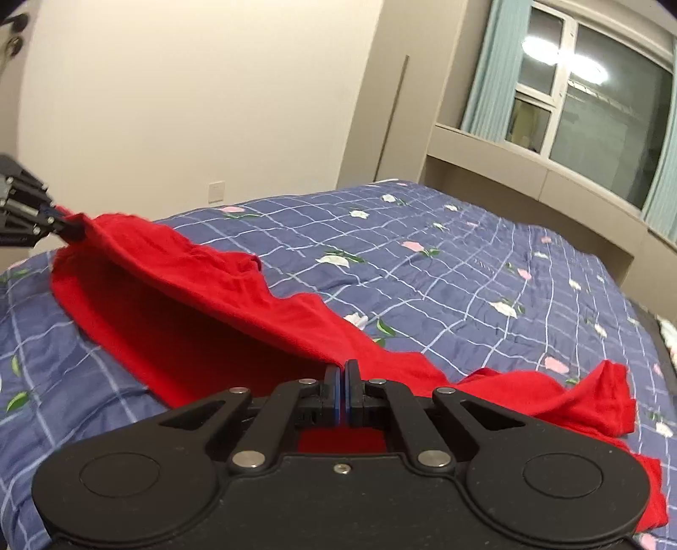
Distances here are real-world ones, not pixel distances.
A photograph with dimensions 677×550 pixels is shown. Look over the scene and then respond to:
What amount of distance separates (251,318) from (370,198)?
755 millimetres

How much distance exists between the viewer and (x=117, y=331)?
0.218 meters

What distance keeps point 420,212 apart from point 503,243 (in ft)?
0.873

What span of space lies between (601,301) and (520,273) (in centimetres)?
27.2

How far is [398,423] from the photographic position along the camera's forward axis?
0.072 meters

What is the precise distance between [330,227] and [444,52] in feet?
5.236

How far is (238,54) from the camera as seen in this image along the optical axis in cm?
101.2

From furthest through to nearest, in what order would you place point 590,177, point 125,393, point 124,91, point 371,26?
1. point 590,177
2. point 371,26
3. point 124,91
4. point 125,393

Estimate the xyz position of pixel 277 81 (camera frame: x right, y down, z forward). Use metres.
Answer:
(-0.311, -1.012, 1.254)

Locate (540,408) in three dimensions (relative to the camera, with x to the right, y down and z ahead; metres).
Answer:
(0.151, 0.089, 0.196)

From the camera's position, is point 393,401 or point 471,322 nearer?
point 393,401

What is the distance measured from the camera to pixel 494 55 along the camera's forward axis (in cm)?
150.8

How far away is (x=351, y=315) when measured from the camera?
0.356 m

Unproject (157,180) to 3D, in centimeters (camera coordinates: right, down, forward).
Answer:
(-74.2, -44.5, 105.4)

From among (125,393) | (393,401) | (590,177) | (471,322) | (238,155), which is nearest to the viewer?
(393,401)

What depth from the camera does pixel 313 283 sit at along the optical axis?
39.8 cm

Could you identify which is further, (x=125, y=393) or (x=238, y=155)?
(x=238, y=155)

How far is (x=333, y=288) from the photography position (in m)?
0.401

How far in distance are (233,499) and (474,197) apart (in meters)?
2.044

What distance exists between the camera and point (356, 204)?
2.483 ft

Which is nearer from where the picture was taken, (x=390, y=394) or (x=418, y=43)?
(x=390, y=394)

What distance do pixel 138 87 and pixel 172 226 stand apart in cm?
85.1

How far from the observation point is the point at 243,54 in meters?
1.032
